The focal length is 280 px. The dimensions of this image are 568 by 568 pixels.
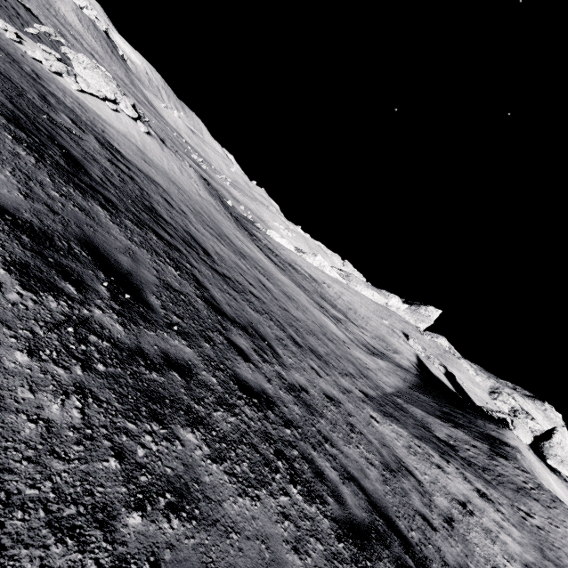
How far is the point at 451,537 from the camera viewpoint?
6.82m

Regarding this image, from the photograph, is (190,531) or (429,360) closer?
(190,531)

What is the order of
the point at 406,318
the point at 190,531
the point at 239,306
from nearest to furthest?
the point at 190,531 < the point at 239,306 < the point at 406,318

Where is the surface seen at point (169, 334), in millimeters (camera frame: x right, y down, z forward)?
(-1436, 630, 3572)

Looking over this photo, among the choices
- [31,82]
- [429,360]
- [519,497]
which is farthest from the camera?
[429,360]

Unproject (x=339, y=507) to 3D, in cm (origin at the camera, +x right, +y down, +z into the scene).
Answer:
(74, 298, 381)

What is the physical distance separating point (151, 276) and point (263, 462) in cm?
308

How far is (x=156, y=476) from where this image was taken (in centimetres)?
198

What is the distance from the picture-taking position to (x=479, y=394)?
1407 inches

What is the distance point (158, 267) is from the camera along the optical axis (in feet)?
16.3

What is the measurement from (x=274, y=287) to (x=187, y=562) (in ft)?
41.4

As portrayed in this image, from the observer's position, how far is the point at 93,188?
17.4 ft

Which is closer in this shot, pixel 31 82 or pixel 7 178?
pixel 7 178

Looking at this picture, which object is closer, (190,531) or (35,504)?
(35,504)

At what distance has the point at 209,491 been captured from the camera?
2250 mm

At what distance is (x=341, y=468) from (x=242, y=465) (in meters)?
2.84

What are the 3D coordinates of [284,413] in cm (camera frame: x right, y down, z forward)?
(1, 212, 466)

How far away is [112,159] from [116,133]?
4.92 metres

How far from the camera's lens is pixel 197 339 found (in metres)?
4.09

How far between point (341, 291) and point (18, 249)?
111 feet

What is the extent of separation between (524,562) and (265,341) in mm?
10237

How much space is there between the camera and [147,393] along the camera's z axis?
8.21 ft

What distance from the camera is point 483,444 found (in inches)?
570
